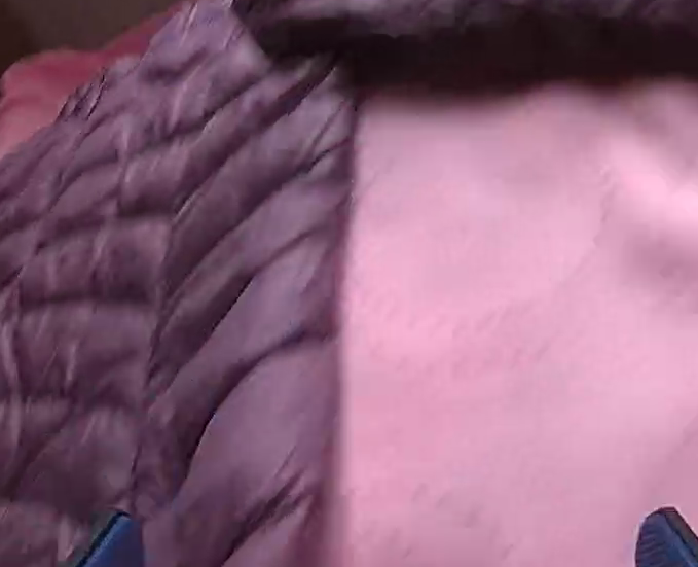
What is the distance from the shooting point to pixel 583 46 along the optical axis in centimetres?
23.3

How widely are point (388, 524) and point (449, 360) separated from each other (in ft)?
0.18

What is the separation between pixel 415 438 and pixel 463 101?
0.15 metres

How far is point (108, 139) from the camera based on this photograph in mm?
365

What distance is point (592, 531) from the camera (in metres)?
0.14

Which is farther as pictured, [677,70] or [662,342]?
[677,70]

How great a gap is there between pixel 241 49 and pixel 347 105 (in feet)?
0.29

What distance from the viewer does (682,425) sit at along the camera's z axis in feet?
0.47

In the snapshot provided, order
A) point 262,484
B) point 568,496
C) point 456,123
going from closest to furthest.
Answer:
point 568,496 → point 262,484 → point 456,123

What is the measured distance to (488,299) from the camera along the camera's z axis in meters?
0.20

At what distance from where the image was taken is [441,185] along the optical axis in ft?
0.79

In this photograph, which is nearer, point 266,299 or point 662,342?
point 662,342

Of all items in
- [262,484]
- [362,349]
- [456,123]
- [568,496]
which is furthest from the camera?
[456,123]

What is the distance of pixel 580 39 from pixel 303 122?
121mm

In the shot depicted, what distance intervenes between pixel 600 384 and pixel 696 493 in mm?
41

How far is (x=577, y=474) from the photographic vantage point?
153 millimetres

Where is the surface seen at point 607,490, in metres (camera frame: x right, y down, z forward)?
(0.065, 0.051, 0.146)

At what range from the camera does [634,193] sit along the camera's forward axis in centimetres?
18.9

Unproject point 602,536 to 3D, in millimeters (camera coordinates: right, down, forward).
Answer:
(62, 62, 139)

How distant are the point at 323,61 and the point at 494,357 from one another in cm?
17.6

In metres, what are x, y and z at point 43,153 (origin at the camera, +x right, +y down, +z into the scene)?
(-0.229, -0.101, 0.435)

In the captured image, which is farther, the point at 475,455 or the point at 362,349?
the point at 362,349

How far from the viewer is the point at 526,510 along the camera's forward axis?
0.15m
